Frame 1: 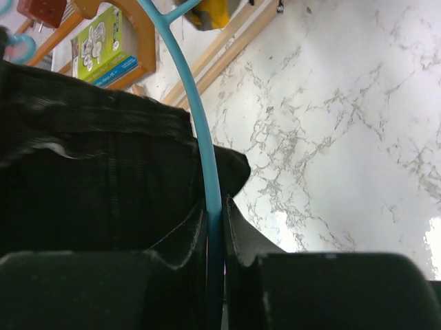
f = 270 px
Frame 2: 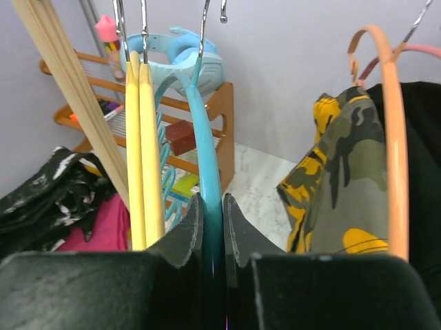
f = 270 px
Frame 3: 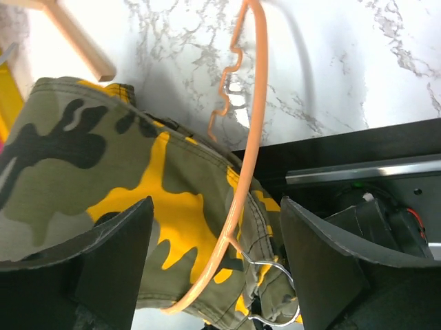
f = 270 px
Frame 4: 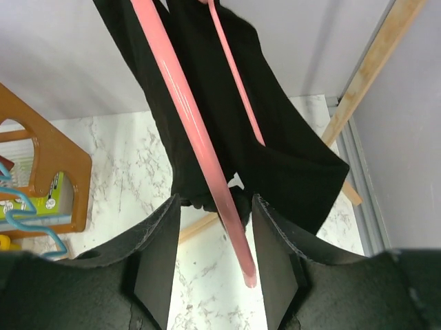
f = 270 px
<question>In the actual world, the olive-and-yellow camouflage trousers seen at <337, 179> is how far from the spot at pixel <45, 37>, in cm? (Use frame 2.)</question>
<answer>29.8 cm</answer>
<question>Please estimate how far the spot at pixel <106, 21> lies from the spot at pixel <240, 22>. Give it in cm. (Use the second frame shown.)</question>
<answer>28.4 cm</answer>
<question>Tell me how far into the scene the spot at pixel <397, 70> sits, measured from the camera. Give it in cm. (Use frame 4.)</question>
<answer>49.3 cm</answer>
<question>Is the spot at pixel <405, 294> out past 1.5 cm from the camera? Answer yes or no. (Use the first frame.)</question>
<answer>yes</answer>
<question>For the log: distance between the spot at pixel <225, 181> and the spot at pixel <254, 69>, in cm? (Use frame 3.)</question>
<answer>12.5 cm</answer>
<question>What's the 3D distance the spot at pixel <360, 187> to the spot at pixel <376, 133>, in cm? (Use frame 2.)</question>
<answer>7.3 cm</answer>
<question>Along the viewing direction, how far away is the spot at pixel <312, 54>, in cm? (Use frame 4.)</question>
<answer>57.1 cm</answer>
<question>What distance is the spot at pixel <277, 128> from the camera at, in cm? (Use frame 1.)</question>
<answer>37.9 cm</answer>
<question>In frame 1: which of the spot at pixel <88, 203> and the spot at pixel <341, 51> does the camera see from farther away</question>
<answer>the spot at pixel <341, 51></answer>
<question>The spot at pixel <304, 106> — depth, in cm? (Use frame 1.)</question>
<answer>36.2 cm</answer>
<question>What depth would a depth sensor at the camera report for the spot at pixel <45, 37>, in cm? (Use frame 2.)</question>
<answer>18.9 cm</answer>
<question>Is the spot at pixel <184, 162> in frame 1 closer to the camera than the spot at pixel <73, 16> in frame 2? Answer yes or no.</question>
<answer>yes</answer>
